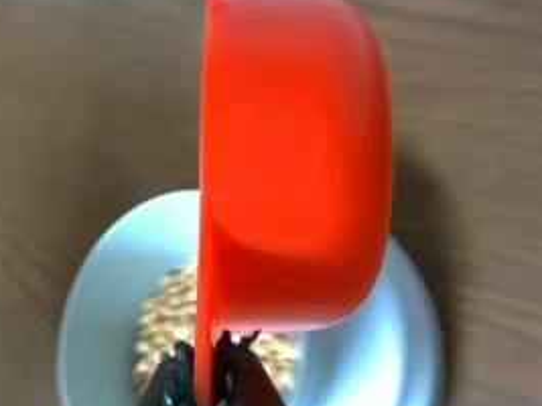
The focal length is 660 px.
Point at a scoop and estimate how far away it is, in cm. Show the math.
Location: (293, 72)
Opposite edges: (201, 197), (389, 202)
Size in pixels = √((389 - 201)² + (202 - 197)²) = 188 px
Real size ≈ 2.8 cm
Depth = focal length · real size / size in pixels = 660 · 2.8 / 188 = 9.8 cm
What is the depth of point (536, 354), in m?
0.253
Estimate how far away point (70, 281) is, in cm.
42.9
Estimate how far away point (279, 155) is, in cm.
9.0
